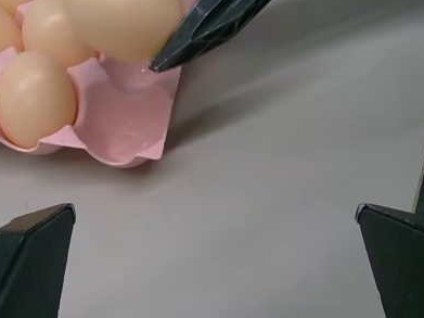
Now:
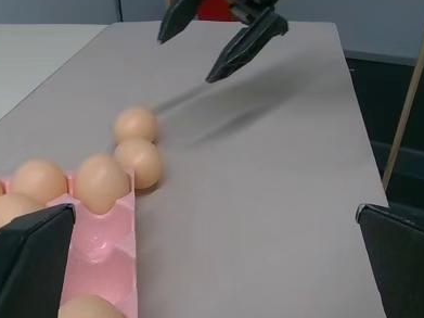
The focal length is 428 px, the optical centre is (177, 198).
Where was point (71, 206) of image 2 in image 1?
on the gripper
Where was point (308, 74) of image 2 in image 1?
out of view
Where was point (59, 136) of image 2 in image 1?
out of view
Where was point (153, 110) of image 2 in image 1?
out of view
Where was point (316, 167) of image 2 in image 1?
out of view
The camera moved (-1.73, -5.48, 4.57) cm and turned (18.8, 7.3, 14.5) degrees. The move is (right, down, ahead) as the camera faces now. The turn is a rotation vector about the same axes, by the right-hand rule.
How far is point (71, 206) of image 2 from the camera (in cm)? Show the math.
Same point in image 1: it moves with the camera, so can't triangulate
Depth ≈ 10.4 cm
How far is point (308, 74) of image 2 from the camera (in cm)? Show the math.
Same point in image 1: out of view, so can't triangulate
Depth ≈ 50.3 cm
